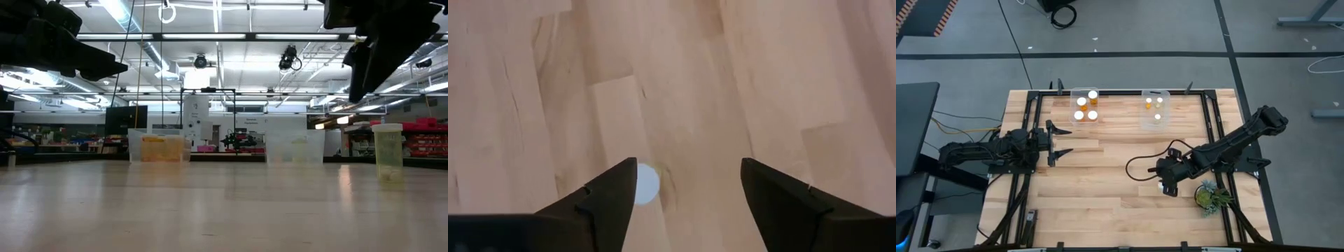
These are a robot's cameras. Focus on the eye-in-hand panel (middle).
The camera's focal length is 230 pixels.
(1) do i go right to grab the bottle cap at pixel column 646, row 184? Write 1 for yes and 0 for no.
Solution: 0
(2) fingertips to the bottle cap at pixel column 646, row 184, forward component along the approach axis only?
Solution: 3.3 centimetres.
